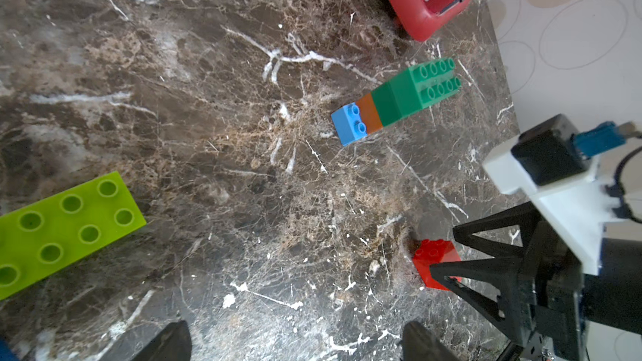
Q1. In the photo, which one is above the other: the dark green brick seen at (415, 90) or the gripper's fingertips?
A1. The dark green brick seen at (415, 90) appears above the gripper's fingertips in the photo.

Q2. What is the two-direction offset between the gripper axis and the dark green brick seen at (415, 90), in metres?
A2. In gripper coordinates, pointing the fingers straight at the dark green brick seen at (415, 90) calls for a shift of 0.095 m right and 0.067 m up.

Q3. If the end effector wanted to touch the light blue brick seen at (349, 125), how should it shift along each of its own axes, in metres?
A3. The hand-frame displacement from the fingertips to the light blue brick seen at (349, 125) is 0.053 m right, 0.036 m up and 0.173 m forward.

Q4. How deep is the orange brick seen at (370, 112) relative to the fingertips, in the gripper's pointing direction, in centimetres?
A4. About 17.4 cm along the axis.

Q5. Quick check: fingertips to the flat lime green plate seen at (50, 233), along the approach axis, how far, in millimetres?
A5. The flat lime green plate seen at (50, 233): 37 mm.

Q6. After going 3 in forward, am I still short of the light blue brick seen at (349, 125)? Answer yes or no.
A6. Yes

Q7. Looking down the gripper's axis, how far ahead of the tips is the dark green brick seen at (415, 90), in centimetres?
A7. 14.4 cm.

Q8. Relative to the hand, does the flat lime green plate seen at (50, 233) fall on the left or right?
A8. That's left.

